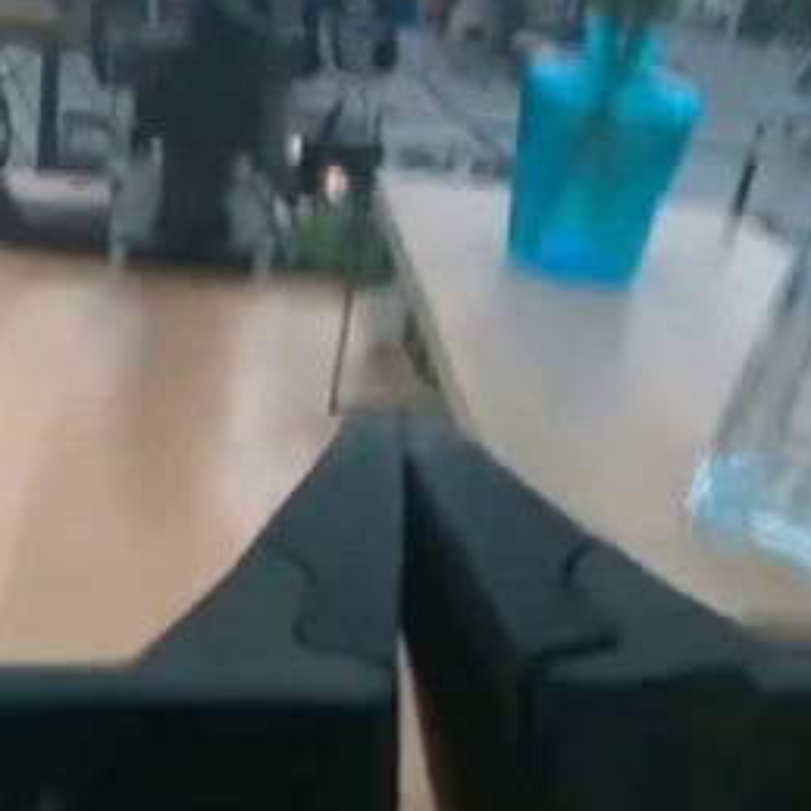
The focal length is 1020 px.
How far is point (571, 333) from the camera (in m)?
0.357
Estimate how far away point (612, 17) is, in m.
0.387
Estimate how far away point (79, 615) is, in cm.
40.4
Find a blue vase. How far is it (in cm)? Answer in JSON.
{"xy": [599, 145], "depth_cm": 39.2}
